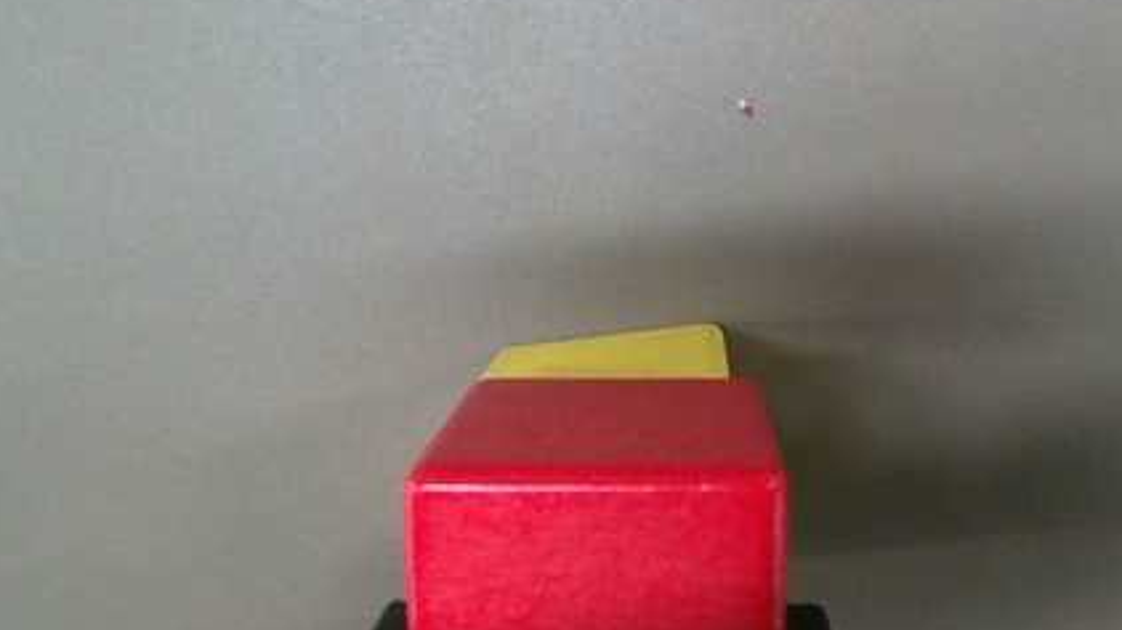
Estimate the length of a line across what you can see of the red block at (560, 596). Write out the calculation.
Actual size ≈ 5.0 cm
Endpoints: (410, 596), (785, 596)
Apparent size = 785 − 410 = 375 px
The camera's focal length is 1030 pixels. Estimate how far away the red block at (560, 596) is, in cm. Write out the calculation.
Depth = focal length × actual size / apparent size = 1030 × 5.0 / 375 = 13.7 cm
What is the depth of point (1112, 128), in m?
0.218
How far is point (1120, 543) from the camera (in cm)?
23.4
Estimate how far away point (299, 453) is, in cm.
23.2
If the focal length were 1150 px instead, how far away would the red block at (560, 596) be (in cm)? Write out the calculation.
Depth = focal length × actual size / apparent size = 1150 × 5.0 / 375 = 15.3 cm
